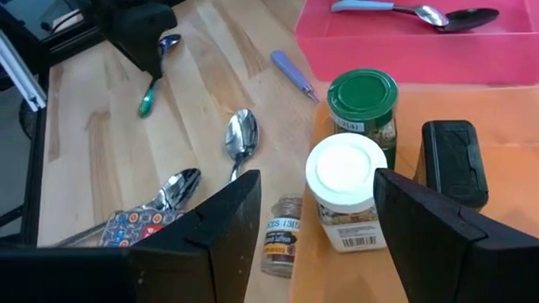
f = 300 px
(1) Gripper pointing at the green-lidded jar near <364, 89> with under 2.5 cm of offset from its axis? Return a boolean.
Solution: False
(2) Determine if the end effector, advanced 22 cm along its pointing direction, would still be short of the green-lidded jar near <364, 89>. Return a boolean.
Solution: False
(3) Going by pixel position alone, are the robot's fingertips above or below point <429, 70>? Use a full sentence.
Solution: In the picture, the robot's fingertips are below point <429, 70>.
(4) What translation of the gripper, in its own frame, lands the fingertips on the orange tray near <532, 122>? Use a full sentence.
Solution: The gripper should go 17.9 cm to the right, 2.0 cm down and 13.3 cm forward.
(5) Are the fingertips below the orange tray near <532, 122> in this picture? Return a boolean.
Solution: True.
